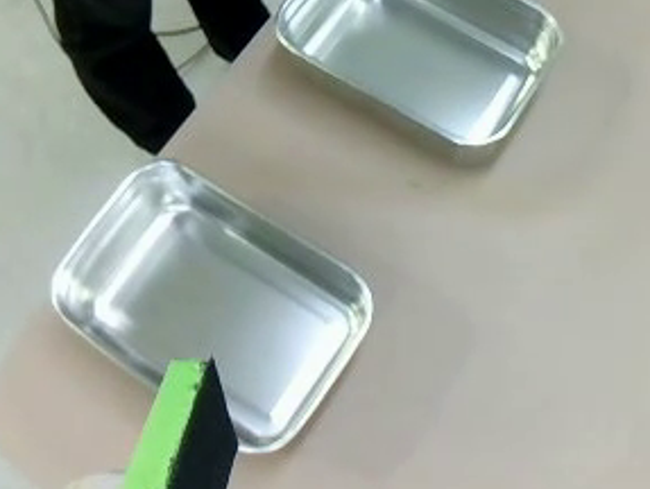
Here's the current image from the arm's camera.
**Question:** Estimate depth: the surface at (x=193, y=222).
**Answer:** ~57.0 centimeters.

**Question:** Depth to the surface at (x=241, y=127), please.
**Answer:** ~59.9 centimeters.

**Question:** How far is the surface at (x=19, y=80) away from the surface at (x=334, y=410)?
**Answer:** ~142.3 centimeters.

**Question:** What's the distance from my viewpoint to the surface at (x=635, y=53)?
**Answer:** ~59.9 centimeters.

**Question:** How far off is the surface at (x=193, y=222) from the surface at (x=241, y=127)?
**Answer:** ~8.2 centimeters.

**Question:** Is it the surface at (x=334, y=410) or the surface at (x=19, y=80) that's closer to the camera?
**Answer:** The surface at (x=334, y=410).

